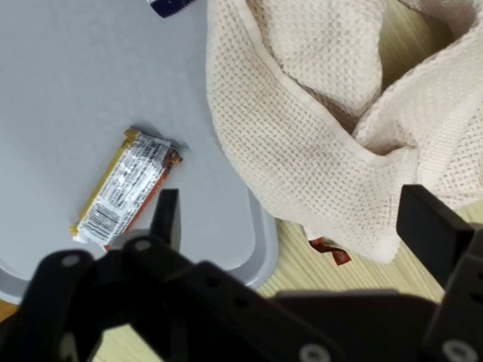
* **range to the grey tray:** 31 centimetres.
* **closest between the cloth and the yellow snack bar:** The cloth.
* **the yellow snack bar - width:** 4 centimetres.
* **the cloth seen at (x=329, y=140) to the grey tray seen at (x=22, y=56) dist:** 24 centimetres.
